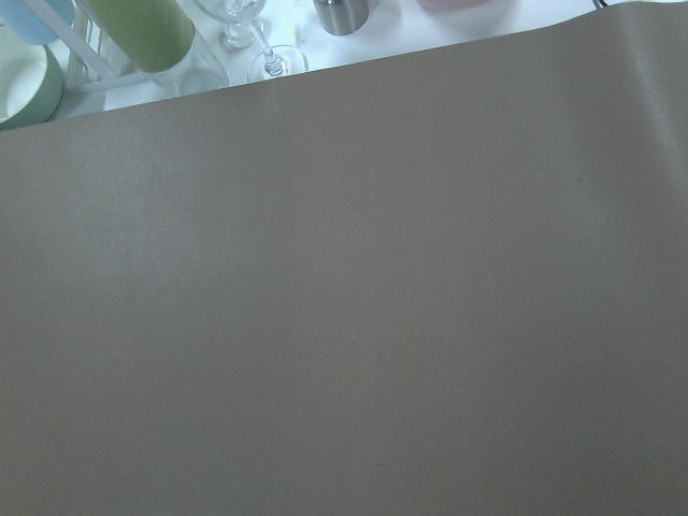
What's the distance to the spot at pixel (x=525, y=240) from the camera position?
[A] 36 cm
[B] 62 cm
=> A
Where along the depth axis is the spot at pixel (x=51, y=363), counting from the camera?
[A] 160 cm
[B] 21 cm
[C] 41 cm
[D] 81 cm
=> C
Distance from the spot at pixel (x=343, y=342) to the spot at pixel (x=535, y=247)?
[A] 7 cm
[B] 33 cm
[C] 15 cm
=> C
